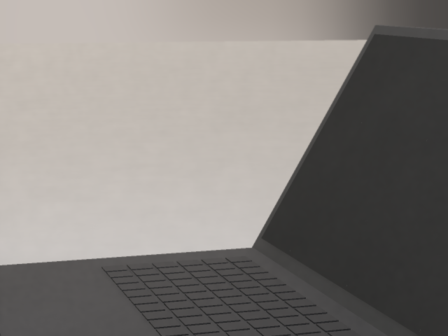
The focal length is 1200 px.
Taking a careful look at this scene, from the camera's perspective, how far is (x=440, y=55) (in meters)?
0.820

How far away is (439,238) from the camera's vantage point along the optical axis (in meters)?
0.704

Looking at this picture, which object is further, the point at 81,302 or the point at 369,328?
the point at 81,302

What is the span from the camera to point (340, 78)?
285.7 cm

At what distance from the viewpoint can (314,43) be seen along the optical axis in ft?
15.340

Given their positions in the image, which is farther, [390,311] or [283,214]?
[283,214]

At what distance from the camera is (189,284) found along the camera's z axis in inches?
32.34

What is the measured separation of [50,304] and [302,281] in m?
0.177

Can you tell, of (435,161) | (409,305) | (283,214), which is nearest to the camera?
(409,305)

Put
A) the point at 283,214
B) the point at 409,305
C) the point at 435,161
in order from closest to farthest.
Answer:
the point at 409,305
the point at 435,161
the point at 283,214

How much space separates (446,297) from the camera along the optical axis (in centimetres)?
66.6

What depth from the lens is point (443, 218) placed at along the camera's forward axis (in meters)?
0.711

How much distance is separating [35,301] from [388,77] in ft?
0.996

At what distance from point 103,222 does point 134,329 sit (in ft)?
1.314

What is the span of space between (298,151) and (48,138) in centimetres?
38.9

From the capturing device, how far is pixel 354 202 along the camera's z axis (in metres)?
0.824

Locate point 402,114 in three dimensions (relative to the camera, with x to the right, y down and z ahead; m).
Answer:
(0.123, -0.037, 0.827)

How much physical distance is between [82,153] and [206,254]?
2.250ft

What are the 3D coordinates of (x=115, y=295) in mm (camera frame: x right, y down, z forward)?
(-73, 85, 796)

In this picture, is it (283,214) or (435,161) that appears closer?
(435,161)

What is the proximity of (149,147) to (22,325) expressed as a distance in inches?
36.10

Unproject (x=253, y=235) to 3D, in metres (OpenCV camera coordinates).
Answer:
(0.026, 0.059, 1.047)

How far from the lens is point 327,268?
81.0 centimetres
